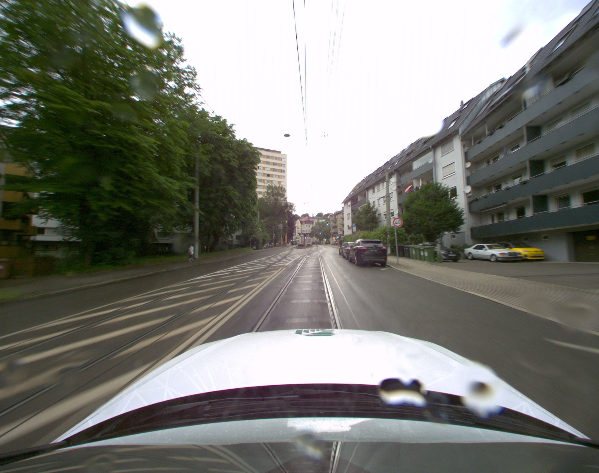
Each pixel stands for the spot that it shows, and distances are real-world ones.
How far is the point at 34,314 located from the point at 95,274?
322 inches

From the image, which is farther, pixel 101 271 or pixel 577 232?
pixel 577 232

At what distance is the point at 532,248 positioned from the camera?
1703 centimetres

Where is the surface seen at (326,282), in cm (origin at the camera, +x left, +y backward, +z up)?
(-102, -895, -171)

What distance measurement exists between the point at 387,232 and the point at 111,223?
2148 cm

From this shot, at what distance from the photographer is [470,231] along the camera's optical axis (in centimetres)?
2422

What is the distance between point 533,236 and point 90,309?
27.5m

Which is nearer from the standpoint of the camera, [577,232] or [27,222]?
[577,232]

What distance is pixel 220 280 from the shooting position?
33.7ft

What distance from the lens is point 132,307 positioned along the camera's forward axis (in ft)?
20.6

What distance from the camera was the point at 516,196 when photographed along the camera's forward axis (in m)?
18.6

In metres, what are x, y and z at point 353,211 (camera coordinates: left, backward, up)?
(-12.59, -54.62, 5.79)

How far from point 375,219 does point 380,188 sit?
5.95 meters

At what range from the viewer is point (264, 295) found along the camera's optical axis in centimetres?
703

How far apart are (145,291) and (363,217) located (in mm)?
36764

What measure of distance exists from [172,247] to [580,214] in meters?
48.5

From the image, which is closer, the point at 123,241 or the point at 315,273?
the point at 315,273

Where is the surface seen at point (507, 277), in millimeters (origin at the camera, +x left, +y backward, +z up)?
(-7699, -8415, -1488)

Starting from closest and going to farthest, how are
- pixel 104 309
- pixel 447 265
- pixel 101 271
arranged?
pixel 104 309 → pixel 447 265 → pixel 101 271

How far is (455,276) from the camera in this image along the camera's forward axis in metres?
9.42

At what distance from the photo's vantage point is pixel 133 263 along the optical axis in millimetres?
17254

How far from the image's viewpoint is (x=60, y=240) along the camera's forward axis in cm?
4192

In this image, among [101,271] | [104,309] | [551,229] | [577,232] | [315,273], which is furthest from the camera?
[551,229]
